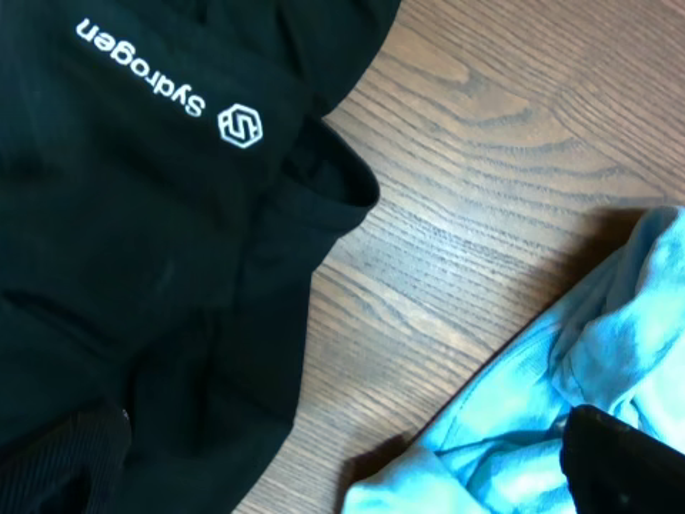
Quick one: depth of the point at <250, 307>? No need to be exact. Say it as you would aloud. Twenty-two centimetres.
What's the z-distance of the point at <133, 107> from the camera? No need to be exact. Say it as you would aloud. Eighteen centimetres.
How far is the point at <306, 344> from where the picture was taken? No need to be exact. Say it as you would aloud. Twenty-five centimetres.
